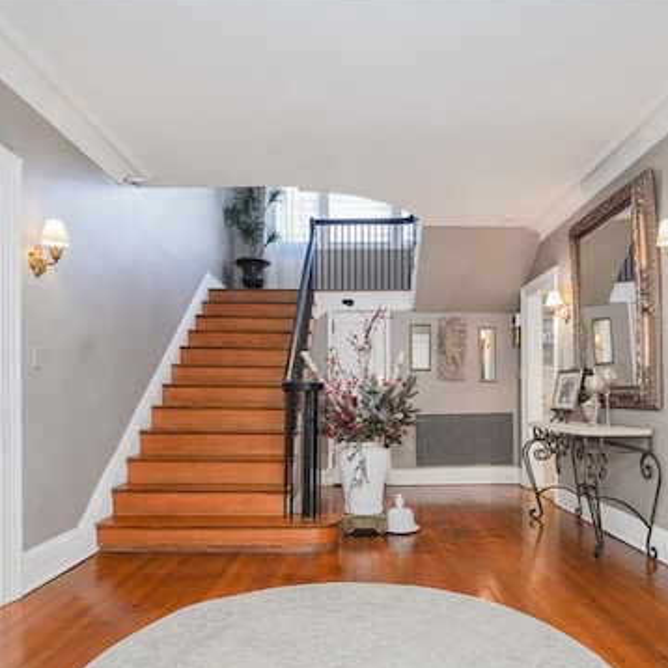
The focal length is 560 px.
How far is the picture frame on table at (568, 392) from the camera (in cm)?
444.1
